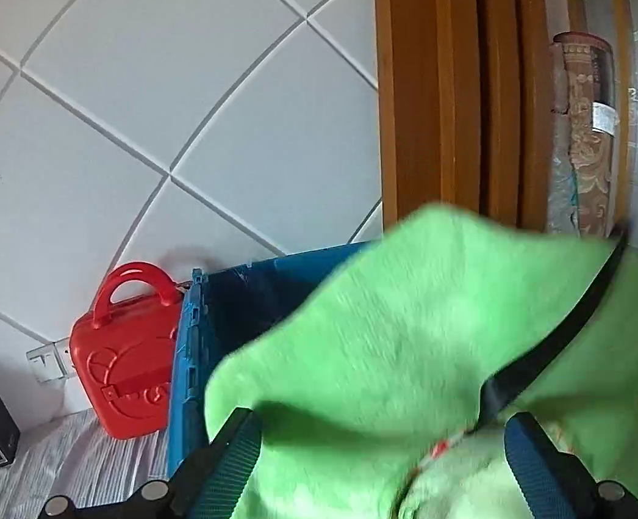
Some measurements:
Question: The surface at (372, 232) closer than 200 cm to the lens? Reply YES or NO.
Answer: YES.

Question: Depth to the surface at (270, 22), please.
Answer: 65.3 cm.

Question: If I'm looking through this camera, how far away is the surface at (632, 163)?
Answer: 95.5 cm.

Question: How far is the surface at (100, 165) from where the picture was taken?
Answer: 60.7 cm.

Question: which is deeper the surface at (603, 214) or the surface at (121, 448)
Answer: The surface at (603, 214).

Question: The surface at (193, 59) — depth?
Answer: 62.2 cm.

